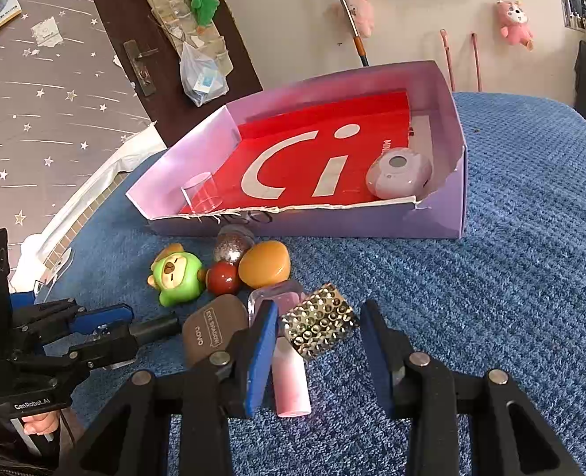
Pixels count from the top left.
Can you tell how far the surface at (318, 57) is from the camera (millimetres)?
about 1178 millimetres

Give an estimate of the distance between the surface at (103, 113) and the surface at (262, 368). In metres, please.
about 0.914 metres

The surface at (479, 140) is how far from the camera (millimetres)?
about 209 millimetres

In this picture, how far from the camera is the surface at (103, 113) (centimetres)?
about 63.2 centimetres

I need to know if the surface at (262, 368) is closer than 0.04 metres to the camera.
no

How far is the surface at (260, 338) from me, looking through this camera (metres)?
about 0.090 metres

